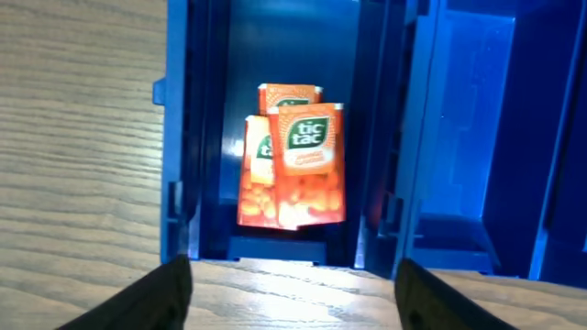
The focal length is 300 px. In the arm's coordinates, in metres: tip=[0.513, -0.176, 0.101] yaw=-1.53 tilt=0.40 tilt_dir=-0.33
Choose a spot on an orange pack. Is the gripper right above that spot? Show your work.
Orange pack: at (306, 125)
Spot straight below the gripper: (277, 219)
Error right in the picture ≈ 0.016 m
Error up in the picture ≈ 0.051 m
Picture right, in the arm's axes = (cos(yaw), sin(yaw)) = (cos(-1.53), sin(-1.53)) = (0.041, -0.999)
Picture up, in the arm's axes = (-sin(yaw), cos(yaw)) = (0.999, 0.041)
Move = error right · picture right + error up · picture up = 0.016 · (0.041, -0.999) + 0.051 · (0.999, 0.041) = (0.052, -0.014) m
New position = tip + move = (0.513, -0.176) + (0.052, -0.014) = (0.565, -0.190) m
Length of the move = √(0.052² + (-0.014)²) = 0.054 m
Lined up (within 0.02 m)? 0.054 ≥ 0.02, so no
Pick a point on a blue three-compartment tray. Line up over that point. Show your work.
Blue three-compartment tray: at (453, 74)
Spot straight below the gripper: (277, 219)
Error right in the picture ≈ 0.119 m
Error up in the picture ≈ 0.087 m
Picture right, in the arm's axes = (cos(yaw), sin(yaw)) = (cos(-1.53), sin(-1.53)) = (0.041, -0.999)
Picture up, in the arm's axes = (-sin(yaw), cos(yaw)) = (0.999, 0.041)
Move = error right · picture right + error up · picture up = 0.119 · (0.041, -0.999) + 0.087 · (0.999, 0.041) = (0.092, -0.115) m
New position = tip + move = (0.513, -0.176) + (0.092, -0.115) = (0.605, -0.291) m
Length of the move = √(0.092² + (-0.115)²) = 0.147 m
Lined up already (within 0.02 m)? 0.147 ≥ 0.02, so no
